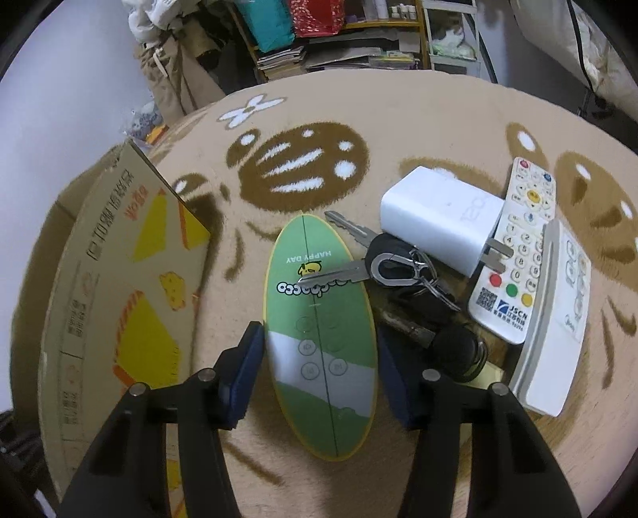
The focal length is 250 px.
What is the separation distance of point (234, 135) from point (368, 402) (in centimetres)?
29.5

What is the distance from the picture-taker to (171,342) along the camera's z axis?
13.1 centimetres

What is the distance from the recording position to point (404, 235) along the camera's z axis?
13.0 cm

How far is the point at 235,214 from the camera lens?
0.191 meters

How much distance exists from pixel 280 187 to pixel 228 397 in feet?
0.528

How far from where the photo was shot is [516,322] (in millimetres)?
93

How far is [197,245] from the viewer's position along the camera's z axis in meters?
0.172

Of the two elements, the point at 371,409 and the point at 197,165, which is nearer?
the point at 371,409

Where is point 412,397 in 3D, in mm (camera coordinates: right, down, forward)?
(30, 42, 65)

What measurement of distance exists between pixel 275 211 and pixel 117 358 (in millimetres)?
146

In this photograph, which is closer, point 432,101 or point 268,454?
point 268,454

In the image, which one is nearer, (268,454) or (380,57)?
(268,454)

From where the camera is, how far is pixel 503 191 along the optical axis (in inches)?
5.41

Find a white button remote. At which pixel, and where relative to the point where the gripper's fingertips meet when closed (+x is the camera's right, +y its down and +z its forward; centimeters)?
(518, 256), offset (11.2, -4.1, -2.4)

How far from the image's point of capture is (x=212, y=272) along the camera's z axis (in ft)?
0.570

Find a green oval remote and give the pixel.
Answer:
(321, 347)

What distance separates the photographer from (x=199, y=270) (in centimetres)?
17.2

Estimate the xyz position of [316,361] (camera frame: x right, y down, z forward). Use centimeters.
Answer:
(-0.1, 4.5, 10.9)

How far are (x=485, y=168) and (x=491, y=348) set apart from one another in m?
0.135

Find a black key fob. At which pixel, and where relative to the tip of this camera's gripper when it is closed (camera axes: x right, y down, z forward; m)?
(459, 351), offset (0.067, 0.005, -0.030)

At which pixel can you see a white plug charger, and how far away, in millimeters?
(439, 215), 110 millimeters
